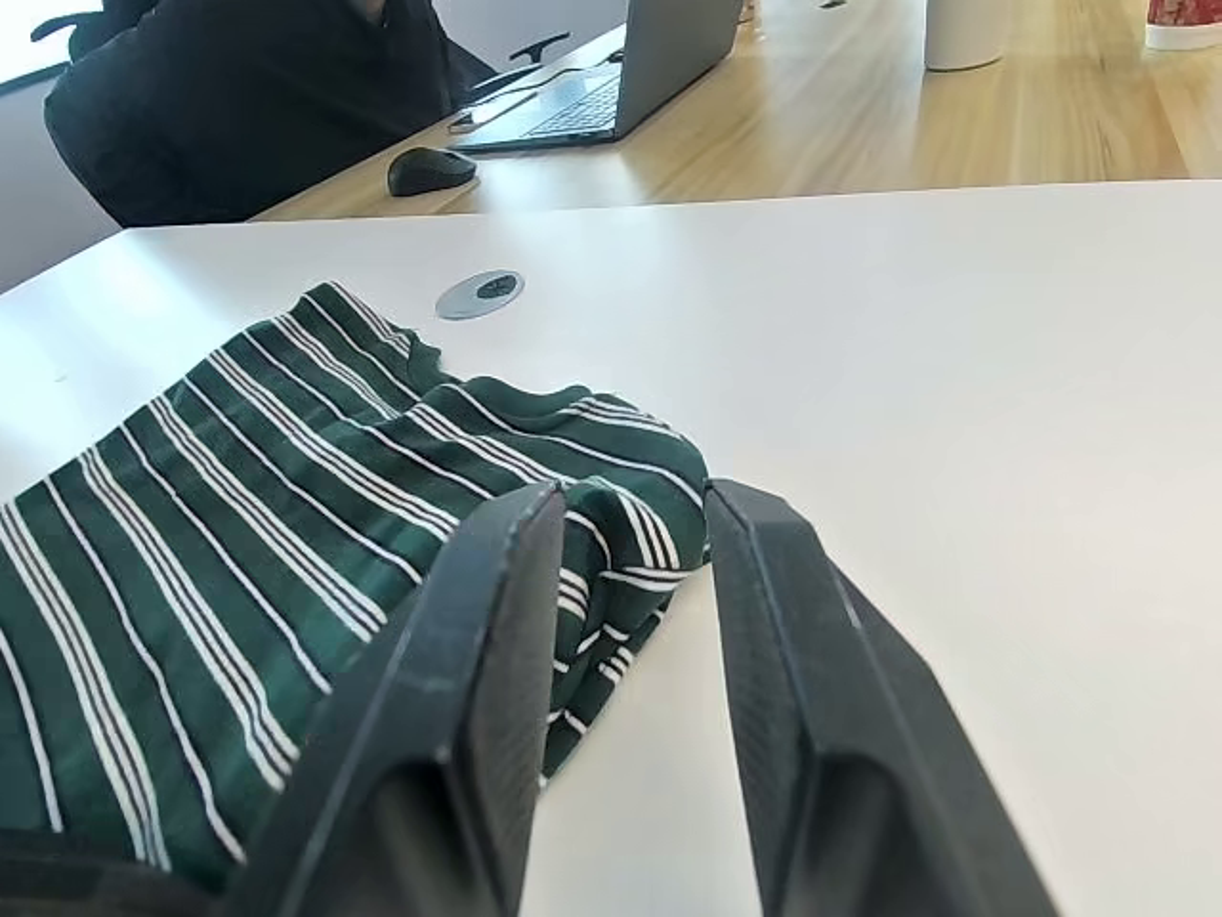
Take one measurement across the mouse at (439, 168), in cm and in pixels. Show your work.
Real size ≈ 9.5 cm
Opposite edges: (387, 177), (474, 162)
Apparent size = √((474 - 387)² + (177 - 162)²) = 88 px
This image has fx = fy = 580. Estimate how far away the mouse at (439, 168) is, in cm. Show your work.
Distance = focal length × real size / apparent size = 580 × 9.5 / 88 = 62.6 cm
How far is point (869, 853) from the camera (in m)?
0.054
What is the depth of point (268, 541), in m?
0.222
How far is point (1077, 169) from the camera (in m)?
0.318
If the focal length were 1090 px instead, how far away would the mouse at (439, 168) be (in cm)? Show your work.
Distance = focal length × real size / apparent size = 1090 × 9.5 / 88 = 117.7 cm
